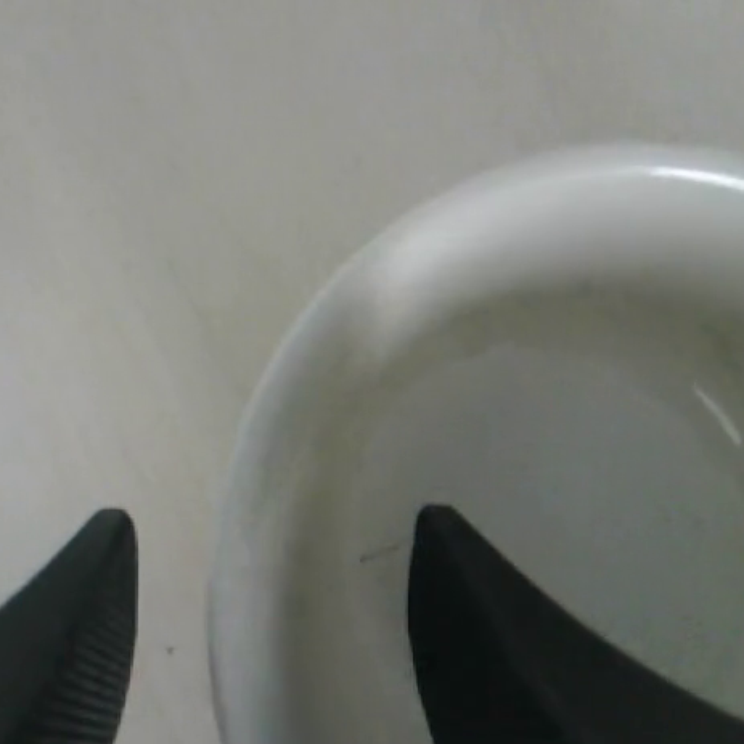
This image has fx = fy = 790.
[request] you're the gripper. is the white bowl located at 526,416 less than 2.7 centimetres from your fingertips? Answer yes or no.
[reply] no
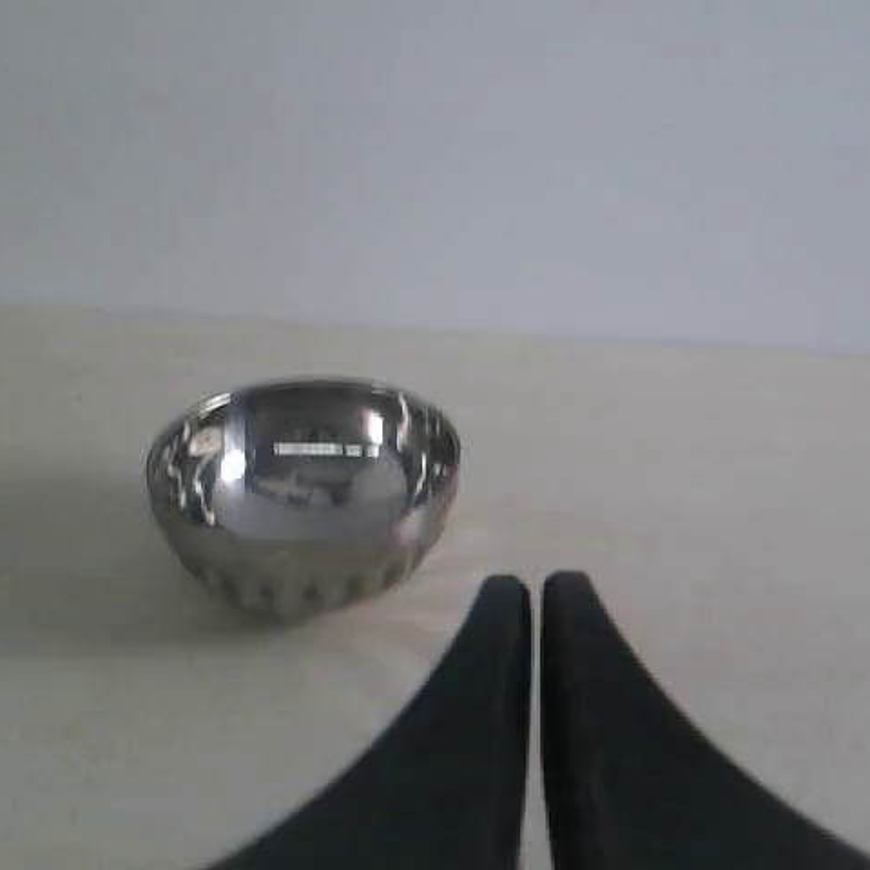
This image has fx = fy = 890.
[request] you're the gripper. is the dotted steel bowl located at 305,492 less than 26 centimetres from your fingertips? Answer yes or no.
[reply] no
